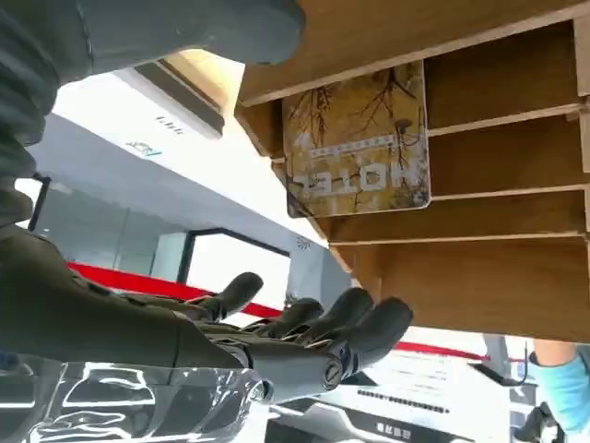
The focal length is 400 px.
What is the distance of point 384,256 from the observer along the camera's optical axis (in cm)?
22.5

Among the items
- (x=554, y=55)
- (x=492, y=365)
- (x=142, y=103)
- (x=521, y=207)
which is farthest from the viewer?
(x=492, y=365)

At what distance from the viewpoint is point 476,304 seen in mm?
189

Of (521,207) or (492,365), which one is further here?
(492,365)

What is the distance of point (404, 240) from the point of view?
0.548 ft

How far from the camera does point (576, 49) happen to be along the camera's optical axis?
91mm

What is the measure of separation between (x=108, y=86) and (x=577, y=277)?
26.9 centimetres

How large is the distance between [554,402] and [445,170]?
2.800 feet

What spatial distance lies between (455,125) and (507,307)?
10.6cm

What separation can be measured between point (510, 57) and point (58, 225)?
3.574 m

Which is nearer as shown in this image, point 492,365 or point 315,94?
point 315,94

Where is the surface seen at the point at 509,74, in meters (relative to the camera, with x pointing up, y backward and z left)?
(0.042, -0.113, -0.062)

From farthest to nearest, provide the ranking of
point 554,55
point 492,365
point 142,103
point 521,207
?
point 492,365, point 142,103, point 521,207, point 554,55

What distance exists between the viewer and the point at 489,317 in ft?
0.604

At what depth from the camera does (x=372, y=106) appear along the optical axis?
0.430 feet

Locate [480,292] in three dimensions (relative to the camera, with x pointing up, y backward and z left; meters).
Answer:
(-0.034, -0.190, -0.090)

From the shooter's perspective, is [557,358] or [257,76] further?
[557,358]

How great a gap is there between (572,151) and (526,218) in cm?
3.0

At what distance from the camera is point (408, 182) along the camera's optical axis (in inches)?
4.86

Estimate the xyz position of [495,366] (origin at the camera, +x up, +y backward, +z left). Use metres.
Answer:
(-1.229, -3.296, -1.696)

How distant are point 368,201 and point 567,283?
0.358 ft

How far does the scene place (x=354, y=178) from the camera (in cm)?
13.5

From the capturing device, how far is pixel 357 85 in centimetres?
13.4
